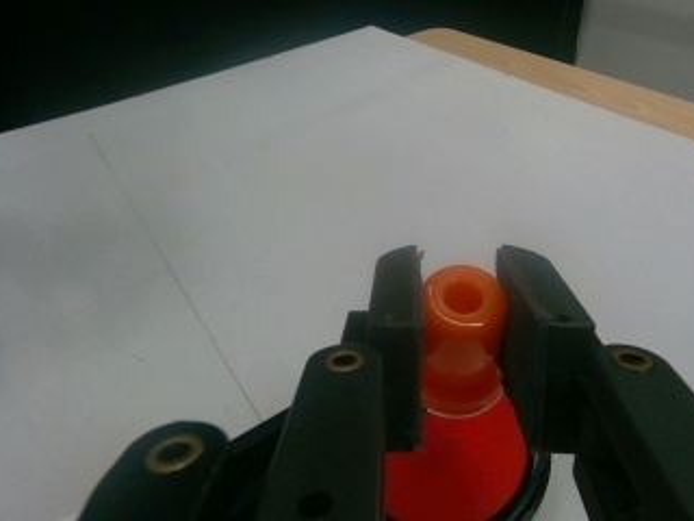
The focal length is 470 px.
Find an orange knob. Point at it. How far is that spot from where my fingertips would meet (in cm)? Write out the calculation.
Where the fingertips would meet: at (454, 287), depth ≈ 11.2 cm
Orange knob: at (465, 305), depth ≈ 9.5 cm
Forward = object depth − fingertip depth = 9.5 − 11.2 = -1.7 cm
Right of the fingertips ≈ 0.1 cm
Down from the fingertips ≈ 0.3 cm
Total distance = √(forward² + right² + down²) = √((-1.7)² + 0.1² + 0.3²) = 1.7 cm
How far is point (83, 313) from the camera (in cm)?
21.7
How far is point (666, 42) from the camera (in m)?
1.436
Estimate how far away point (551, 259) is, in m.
0.226
